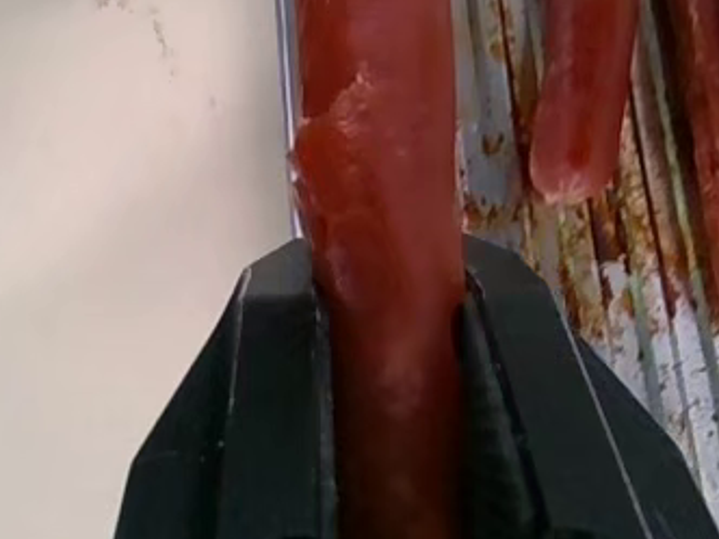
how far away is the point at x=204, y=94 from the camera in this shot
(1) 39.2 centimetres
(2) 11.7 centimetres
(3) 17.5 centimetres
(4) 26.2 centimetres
(3)
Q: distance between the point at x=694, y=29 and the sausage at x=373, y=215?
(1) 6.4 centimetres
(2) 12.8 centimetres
(2)
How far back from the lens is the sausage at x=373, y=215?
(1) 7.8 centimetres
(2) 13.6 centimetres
(1)
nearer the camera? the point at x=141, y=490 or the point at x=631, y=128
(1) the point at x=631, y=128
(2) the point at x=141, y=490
(2)
